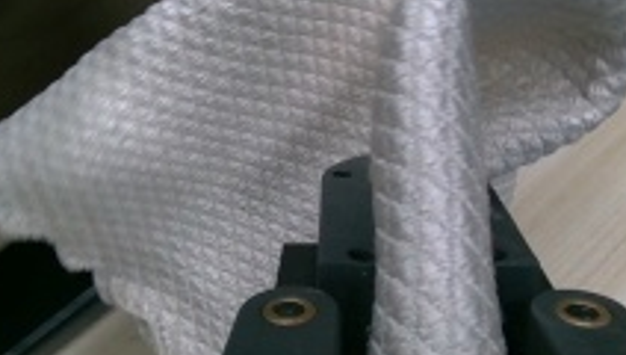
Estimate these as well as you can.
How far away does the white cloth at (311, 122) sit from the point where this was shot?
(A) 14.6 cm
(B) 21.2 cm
A

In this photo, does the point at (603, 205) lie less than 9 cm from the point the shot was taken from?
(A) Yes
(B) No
B

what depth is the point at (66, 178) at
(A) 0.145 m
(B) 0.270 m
A

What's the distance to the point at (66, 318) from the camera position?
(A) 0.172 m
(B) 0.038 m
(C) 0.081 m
A

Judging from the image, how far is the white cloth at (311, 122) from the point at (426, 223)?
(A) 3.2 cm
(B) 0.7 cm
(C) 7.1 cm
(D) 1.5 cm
C

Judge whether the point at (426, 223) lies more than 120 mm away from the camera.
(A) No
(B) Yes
A

